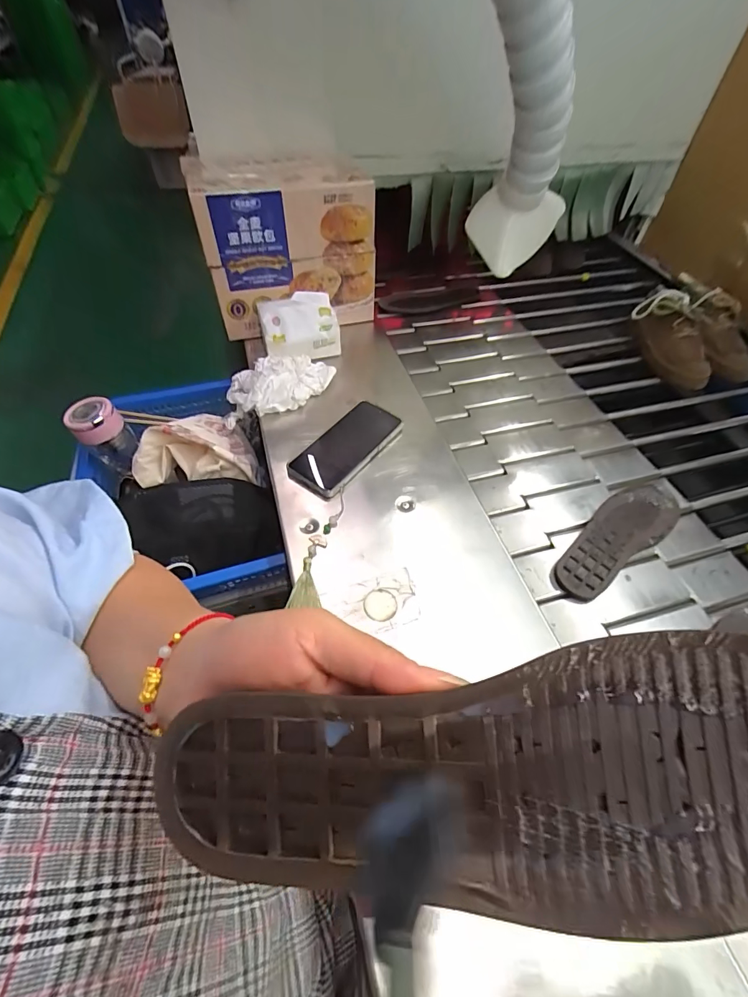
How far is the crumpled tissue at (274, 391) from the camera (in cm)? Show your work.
Edge pixels: (227, 398), (335, 368)
Real span across the line of sight ≈ 16.7 cm
Span in the image = √((335 − 227)² + (398 − 368)²) = 112 px
Focal length ≈ 420 px
Depth = focal length × real span ÷ span in the image = 420 × 16.7 ÷ 112 = 62.6 cm
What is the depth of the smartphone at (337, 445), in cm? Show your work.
Edge pixels: (302, 486), (389, 412)
Real span across the line of sight ≈ 15.7 cm
Span in the image = √((389 − 302)² + (486 − 412)²) = 114 px
Depth = focal length × real span ÷ span in the image = 420 × 15.7 ÷ 114 = 57.8 cm
